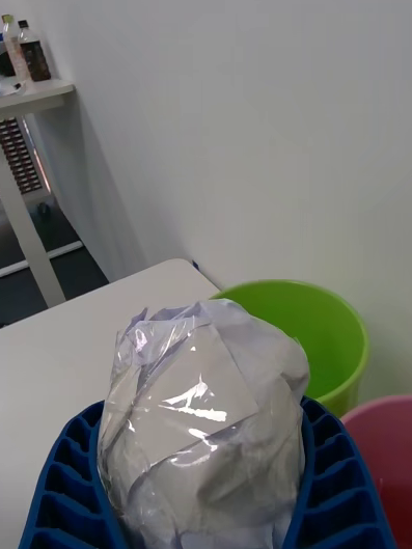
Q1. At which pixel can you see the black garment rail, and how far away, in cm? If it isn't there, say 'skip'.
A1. skip

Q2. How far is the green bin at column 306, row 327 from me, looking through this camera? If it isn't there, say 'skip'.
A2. 44.0cm.

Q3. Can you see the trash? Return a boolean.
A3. True

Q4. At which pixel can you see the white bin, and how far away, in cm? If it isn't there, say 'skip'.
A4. skip

